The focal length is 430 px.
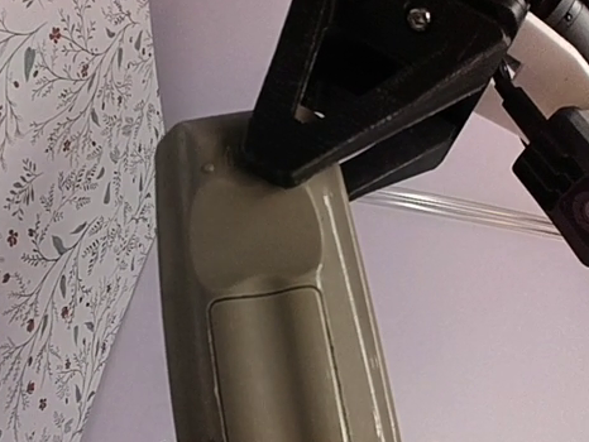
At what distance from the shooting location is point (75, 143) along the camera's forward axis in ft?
1.479

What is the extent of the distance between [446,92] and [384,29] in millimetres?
27

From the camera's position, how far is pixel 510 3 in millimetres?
102

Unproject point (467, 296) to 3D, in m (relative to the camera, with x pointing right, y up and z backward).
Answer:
(0.320, -0.137, -0.748)

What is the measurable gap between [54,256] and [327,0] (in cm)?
44.4

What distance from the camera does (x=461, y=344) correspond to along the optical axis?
68.5cm

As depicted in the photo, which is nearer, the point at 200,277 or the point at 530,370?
the point at 200,277

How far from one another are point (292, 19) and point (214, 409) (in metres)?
0.100

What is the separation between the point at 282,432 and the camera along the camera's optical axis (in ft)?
0.247

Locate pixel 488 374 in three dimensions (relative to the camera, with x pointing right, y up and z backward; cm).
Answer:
(33.0, -25.7, -64.8)

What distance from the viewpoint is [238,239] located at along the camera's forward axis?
0.094 meters

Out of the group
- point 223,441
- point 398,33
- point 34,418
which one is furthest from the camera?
point 34,418

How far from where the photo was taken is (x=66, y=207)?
0.456m

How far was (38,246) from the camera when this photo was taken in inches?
15.94

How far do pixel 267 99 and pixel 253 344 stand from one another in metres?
0.059

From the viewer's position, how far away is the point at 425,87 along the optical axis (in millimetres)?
101

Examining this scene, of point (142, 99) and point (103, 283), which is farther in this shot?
point (142, 99)

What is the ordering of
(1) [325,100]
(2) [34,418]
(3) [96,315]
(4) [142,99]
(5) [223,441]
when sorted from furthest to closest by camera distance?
(4) [142,99] → (3) [96,315] → (2) [34,418] → (1) [325,100] → (5) [223,441]

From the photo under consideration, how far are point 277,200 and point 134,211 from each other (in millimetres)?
623

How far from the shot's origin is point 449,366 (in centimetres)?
65.7

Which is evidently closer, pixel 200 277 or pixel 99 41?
pixel 200 277

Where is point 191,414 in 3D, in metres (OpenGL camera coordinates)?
(-0.021, -0.039, -0.079)

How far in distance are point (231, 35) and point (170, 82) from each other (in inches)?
6.10
